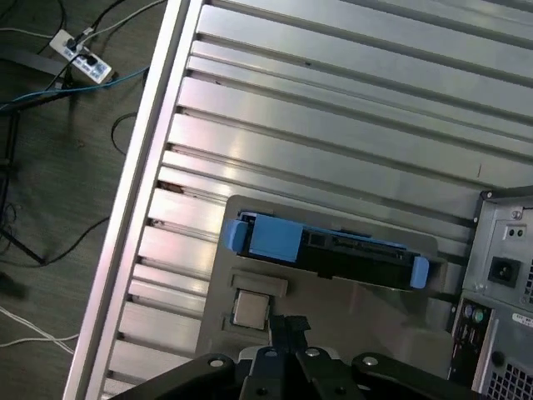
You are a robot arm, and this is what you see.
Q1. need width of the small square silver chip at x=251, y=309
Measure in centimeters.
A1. Around 3.2 cm, I'd say.

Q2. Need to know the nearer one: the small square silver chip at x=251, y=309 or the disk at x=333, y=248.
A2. The disk is closer.

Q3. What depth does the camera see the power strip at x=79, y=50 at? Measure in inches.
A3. 45.8 in or so.

